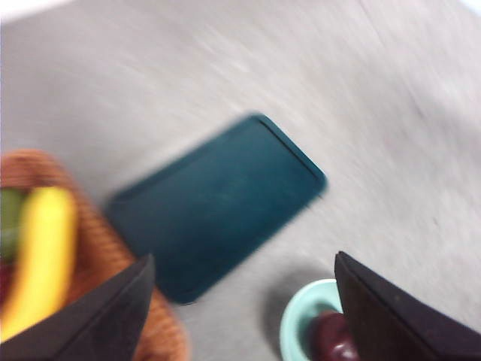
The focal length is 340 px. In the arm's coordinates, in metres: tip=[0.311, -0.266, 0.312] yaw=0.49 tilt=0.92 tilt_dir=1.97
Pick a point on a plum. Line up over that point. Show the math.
Plum: pixel (336, 342)
Going straight down, the gripper lands at: (218, 351)
Offset right in the image ≈ 0.113 m
Offset up in the image ≈ 0.003 m
Image right, in the arm's axes = (cos(yaw), sin(yaw)) = (cos(0.49), sin(0.49)) = (0.882, 0.471)
Image up, in the arm's axes = (-sin(yaw), cos(yaw)) = (-0.471, 0.882)
Move = offset right × image right + offset up × image up = 0.113 × (0.882, 0.471) + 0.003 × (-0.471, 0.882) = (0.098, 0.056) m
Goal = tip + move = (0.311, -0.266) + (0.098, 0.056) = (0.409, -0.210) m
Distance to move = √(0.098² + 0.056²) = 0.113 m
Lined up before the move (within 0.02 m)? 0.113 ≥ 0.02, so no
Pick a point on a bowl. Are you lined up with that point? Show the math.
Bowl: pixel (301, 316)
Going straight down, the gripper lands at: (218, 351)
Offset right in the image ≈ 0.093 m
Offset up in the image ≈ 0.036 m
Image right, in the arm's axes = (cos(yaw), sin(yaw)) = (cos(0.49), sin(0.49)) = (0.882, 0.471)
Image up, in the arm's axes = (-sin(yaw), cos(yaw)) = (-0.471, 0.882)
Move = offset right × image right + offset up × image up = 0.093 × (0.882, 0.471) + 0.036 × (-0.471, 0.882) = (0.065, 0.076) m
Goal = tip + move = (0.311, -0.266) + (0.065, 0.076) = (0.376, -0.190) m
Distance to move = √(0.065² + 0.076²) = 0.100 m
Lined up (within 0.02 m)? 0.100 ≥ 0.02, so no
